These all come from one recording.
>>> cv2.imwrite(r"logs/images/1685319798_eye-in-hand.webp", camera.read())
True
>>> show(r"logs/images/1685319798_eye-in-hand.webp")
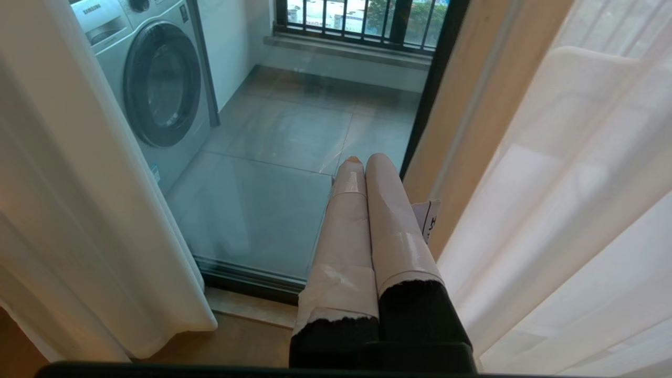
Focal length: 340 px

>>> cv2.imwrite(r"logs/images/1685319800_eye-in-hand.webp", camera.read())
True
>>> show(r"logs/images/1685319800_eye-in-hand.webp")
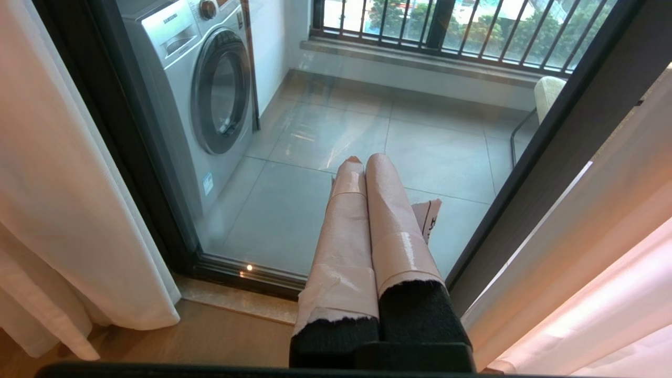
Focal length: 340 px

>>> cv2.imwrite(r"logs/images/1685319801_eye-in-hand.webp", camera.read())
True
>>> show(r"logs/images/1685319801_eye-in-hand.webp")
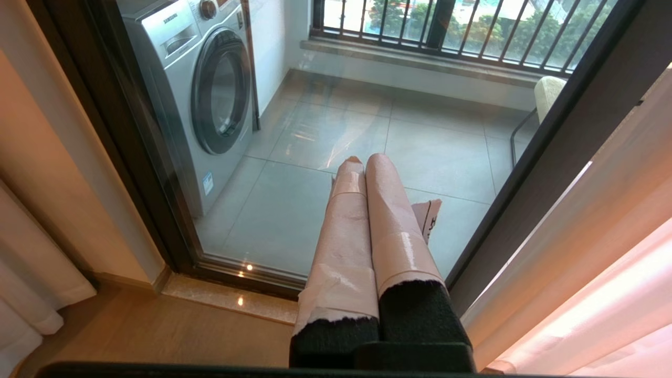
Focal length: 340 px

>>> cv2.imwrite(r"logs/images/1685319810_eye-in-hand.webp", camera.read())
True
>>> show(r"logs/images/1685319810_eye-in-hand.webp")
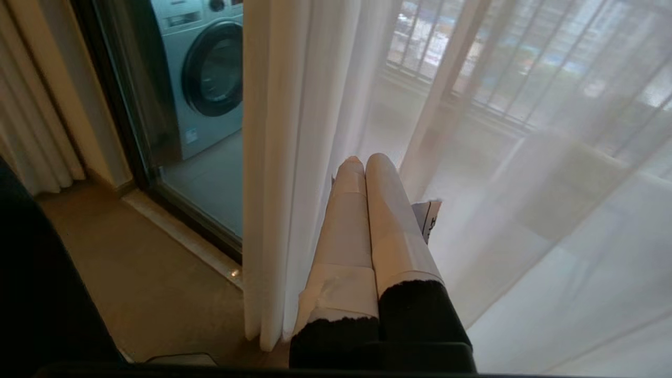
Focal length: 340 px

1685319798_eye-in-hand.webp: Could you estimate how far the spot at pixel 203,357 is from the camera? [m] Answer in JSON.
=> {"result_m": 1.122}
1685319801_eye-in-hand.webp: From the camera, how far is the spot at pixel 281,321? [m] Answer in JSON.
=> {"result_m": 1.214}
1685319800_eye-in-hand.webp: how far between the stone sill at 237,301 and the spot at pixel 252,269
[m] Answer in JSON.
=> {"result_m": 0.135}
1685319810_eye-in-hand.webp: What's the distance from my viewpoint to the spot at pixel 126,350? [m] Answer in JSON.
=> {"result_m": 1.196}
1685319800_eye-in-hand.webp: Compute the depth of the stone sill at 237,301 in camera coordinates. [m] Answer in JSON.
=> {"result_m": 1.249}
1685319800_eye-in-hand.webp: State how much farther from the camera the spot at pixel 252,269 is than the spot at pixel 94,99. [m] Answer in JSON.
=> {"result_m": 0.515}
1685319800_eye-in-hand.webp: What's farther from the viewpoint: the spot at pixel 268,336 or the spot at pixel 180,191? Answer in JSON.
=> {"result": "spot at pixel 268,336"}
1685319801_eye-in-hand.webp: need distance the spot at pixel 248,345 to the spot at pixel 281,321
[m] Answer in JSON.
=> {"result_m": 0.134}
